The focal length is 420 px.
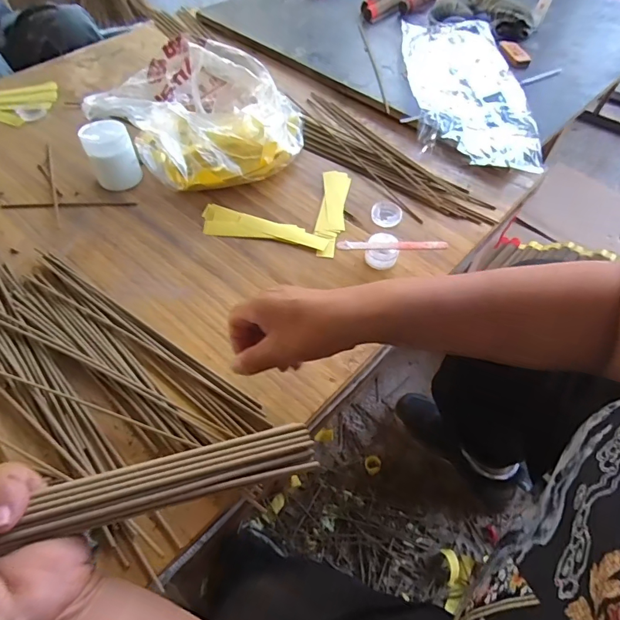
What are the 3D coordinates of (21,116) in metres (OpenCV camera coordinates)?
(-0.437, -0.293, 0.628)

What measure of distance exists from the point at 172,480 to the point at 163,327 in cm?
23.6

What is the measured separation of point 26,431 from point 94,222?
0.26 metres

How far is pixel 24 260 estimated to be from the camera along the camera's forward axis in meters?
0.46

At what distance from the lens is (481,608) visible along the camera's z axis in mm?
219

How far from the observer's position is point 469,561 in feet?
2.22

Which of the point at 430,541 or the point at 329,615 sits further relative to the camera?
the point at 430,541

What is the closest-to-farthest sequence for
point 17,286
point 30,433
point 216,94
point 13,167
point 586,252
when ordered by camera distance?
point 30,433, point 17,286, point 13,167, point 216,94, point 586,252

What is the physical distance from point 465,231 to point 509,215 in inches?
2.90

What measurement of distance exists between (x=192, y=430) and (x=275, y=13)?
0.84m

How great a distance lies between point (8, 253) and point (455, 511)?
768 millimetres

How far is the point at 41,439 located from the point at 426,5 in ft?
3.19

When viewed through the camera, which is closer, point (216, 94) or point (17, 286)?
point (17, 286)

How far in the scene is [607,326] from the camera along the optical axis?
0.28m

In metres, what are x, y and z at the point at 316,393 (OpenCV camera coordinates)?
(0.006, 0.078, 0.386)

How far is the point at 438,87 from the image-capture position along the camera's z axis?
2.029 ft

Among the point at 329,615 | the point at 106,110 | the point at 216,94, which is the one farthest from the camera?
the point at 216,94

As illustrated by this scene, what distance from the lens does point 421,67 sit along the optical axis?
0.64 metres

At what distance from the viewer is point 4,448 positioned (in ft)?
1.12

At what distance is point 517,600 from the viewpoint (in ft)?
0.67

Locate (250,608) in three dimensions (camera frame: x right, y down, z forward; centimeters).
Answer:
(-3.9, 19.7, 27.4)

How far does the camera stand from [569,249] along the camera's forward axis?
908mm

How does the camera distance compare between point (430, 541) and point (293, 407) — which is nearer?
point (293, 407)
